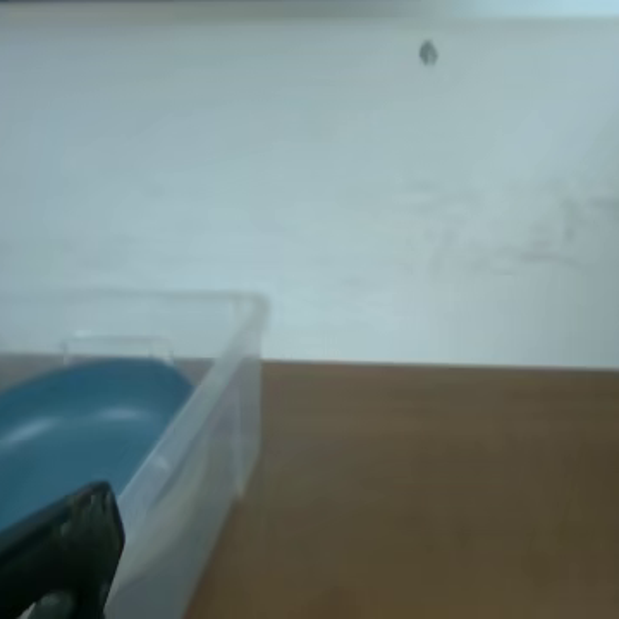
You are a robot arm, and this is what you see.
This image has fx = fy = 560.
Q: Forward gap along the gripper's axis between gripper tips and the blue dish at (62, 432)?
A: 10.9 in
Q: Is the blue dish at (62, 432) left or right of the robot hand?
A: left
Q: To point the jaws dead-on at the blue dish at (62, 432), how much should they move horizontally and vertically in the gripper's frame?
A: left: 10.0 in, down: 7.7 in
